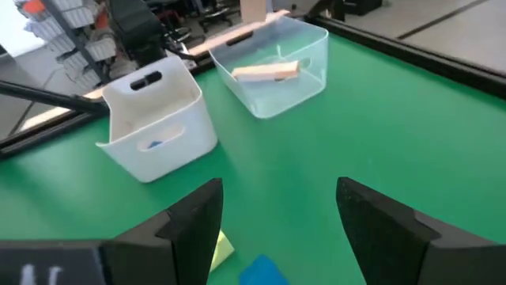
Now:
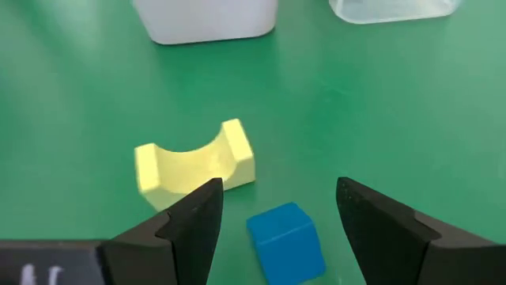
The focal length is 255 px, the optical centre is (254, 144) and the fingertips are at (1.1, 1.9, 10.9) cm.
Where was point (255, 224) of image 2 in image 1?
[242, 278]
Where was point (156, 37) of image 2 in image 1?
[142, 179]
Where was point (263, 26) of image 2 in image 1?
[210, 144]
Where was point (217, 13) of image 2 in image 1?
[177, 151]
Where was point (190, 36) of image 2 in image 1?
[164, 170]
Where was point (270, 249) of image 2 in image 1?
out of view
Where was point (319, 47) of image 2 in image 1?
[252, 144]
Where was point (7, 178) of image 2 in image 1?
out of view
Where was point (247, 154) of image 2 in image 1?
[221, 237]
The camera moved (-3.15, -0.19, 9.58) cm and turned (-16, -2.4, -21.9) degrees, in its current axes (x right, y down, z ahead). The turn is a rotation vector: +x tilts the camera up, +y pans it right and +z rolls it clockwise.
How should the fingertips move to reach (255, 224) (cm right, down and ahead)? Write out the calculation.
Same point in image 1: (242, 278)
Lens distortion: small
Corrected for the turn = (242, 278) rotated by (16, 2.4, 21.9) degrees = (221, 188)
Parallax in y = 188 - 224 = -36 px
Pixels from centre = 188 - 144 = 44 px
Depth = (focal length * move down - pixels from centre * move ahead) / parallax = (255 * (-0.19) - 44 * 9.58) / (-36) = (-48.45 - 421.52) / (-36) = -469.97 / (-36) = 13.1 cm
Right of the camera = (x - centre x) * depth / focal length = (255 - 254) * 13.1 / 255 = 0.1 cm
Down from the camera = (y - centre y) * depth / focal length = (224 - 144) * 13.1 / 255 = 4.1 cm
From the fingertips = (right, down, depth) - fingertips = (0.1, 4.1, 13.1) - (1.1, 1.9, 10.9) = (-1.0, 2.2, 2.2) cm
Would closing now pinch that exact spot? no
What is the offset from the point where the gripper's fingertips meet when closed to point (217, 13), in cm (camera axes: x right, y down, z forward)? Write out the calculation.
Same point in image 1: (177, 151)
Lens distortion: small
Corrected for the turn = (177, 151) rotated by (16, 2.4, 21.9) degrees = (202, 52)
Parallax in y = 52 - 13 = 39 px
Pixels from centre = 52 - 144 = -92 px
Depth = (focal length * move down - pixels from centre * move ahead) / parallax = (255 * (-0.19) - (-92) * 9.58) / 39 = (-48.45 - (-881.36)) / 39 = 832.91 / 39 = 21.4 cm
Right of the camera = (x - centre x) * depth / focal length = (217 - 254) * 21.4 / 255 = -3.1 cm
Down from the camera = (y - centre y) * depth / focal length = (13 - 144) * 21.4 / 255 = -11.0 cm
From the fingertips = (right, down, depth) - fingertips = (-3.1, -11.0, 21.4) - (1.1, 1.9, 10.9) = (-4.2, -12.9, 10.5) cm
Would closing now pinch that exact spot? no
